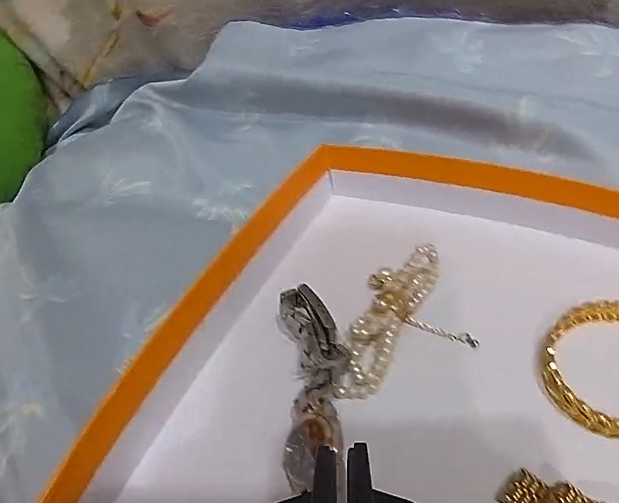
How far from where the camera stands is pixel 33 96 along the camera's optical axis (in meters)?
0.415

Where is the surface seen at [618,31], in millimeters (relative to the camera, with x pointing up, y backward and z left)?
(146, -226, -180)

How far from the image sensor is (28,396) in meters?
0.185

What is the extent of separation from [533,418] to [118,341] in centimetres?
17.4

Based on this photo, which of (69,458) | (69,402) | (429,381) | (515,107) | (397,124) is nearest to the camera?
(69,458)

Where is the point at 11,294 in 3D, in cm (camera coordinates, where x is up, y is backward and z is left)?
(-1.7, -24.0, 17.3)

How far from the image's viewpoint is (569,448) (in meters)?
0.126

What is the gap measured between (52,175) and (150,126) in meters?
0.091

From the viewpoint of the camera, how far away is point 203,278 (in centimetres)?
17.7

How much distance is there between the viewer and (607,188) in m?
0.175

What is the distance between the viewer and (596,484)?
115mm

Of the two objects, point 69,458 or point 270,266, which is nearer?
point 69,458

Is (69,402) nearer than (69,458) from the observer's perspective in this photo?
No

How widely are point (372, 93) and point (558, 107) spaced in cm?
9.9

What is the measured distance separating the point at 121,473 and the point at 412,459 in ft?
0.326

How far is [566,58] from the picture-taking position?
230mm

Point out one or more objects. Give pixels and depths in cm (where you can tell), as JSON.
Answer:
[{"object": "pearl necklace", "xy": [392, 320]}, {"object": "gold bangle", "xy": [613, 366]}, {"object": "silver watch", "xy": [313, 351], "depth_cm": 17.1}]

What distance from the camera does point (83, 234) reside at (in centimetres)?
26.9
